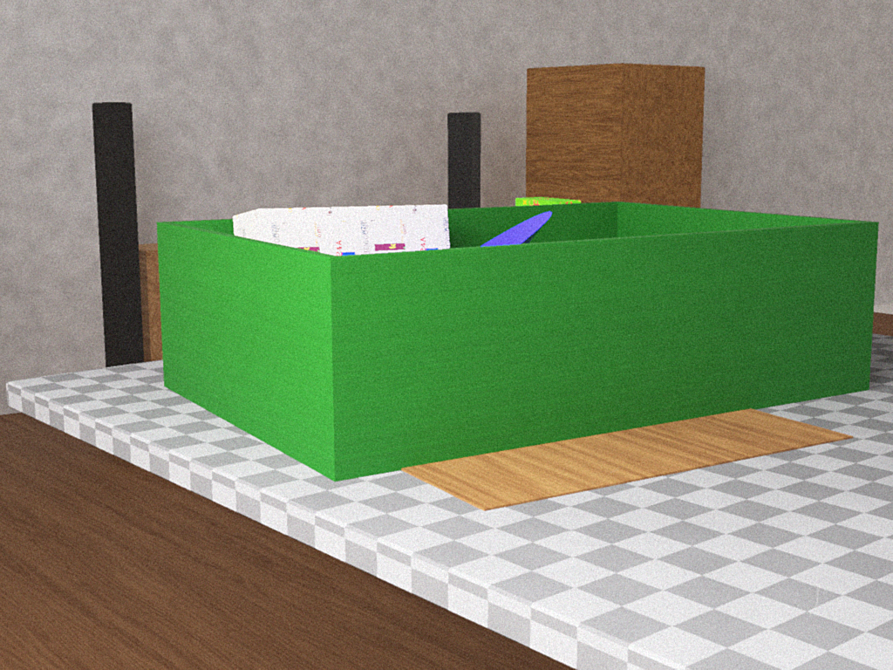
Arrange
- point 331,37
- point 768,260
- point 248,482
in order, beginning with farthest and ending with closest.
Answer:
point 331,37, point 768,260, point 248,482

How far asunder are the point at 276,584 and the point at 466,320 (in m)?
1.584

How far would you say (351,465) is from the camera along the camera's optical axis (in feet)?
2.997

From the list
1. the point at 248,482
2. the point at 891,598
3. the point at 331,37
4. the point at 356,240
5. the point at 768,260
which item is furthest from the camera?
the point at 331,37

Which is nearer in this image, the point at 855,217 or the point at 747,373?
the point at 747,373

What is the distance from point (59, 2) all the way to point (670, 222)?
2.891 metres

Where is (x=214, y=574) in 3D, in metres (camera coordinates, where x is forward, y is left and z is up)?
(2.458, 0.476, -0.490)

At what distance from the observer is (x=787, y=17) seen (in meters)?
5.464

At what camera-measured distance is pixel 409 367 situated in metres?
0.928

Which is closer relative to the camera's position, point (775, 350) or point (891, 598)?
point (891, 598)

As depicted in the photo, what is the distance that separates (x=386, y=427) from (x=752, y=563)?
30.8 centimetres

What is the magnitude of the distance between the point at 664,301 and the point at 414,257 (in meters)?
0.259

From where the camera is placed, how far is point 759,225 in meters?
1.308

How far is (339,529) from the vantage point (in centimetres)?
81.5

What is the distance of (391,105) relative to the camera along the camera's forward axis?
443.1cm

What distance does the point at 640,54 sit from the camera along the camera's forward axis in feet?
16.506

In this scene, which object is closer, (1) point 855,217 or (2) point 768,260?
(2) point 768,260

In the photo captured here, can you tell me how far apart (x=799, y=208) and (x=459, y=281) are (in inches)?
199.11

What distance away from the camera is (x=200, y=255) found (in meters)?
1.115

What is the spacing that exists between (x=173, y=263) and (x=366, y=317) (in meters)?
0.356

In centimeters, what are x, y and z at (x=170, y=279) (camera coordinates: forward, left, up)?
(119.5, 27.5, 5.5)

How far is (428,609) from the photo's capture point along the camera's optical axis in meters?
2.277

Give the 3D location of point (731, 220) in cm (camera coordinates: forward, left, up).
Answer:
(134.3, -31.9, 12.8)
